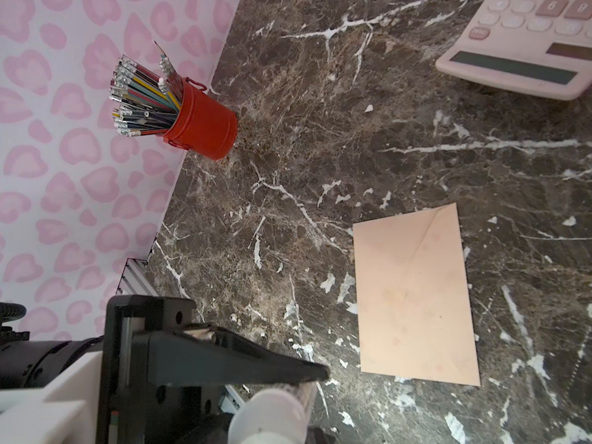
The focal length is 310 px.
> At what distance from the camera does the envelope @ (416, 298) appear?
32.4 cm from the camera.
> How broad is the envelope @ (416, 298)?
11.1 cm or so.
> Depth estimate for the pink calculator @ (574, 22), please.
Estimated at 26.0 cm.
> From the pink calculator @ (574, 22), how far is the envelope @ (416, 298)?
roughly 25.5 cm
